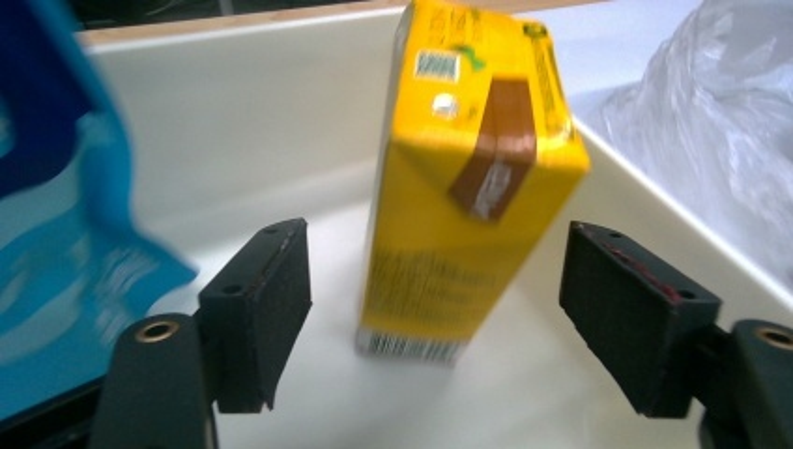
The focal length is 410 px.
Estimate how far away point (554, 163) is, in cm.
8.3
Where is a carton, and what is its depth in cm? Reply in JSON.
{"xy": [468, 197], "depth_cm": 9.2}
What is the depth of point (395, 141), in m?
0.083
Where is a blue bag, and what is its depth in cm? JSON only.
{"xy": [64, 232], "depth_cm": 10.1}
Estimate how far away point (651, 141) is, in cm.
19.2
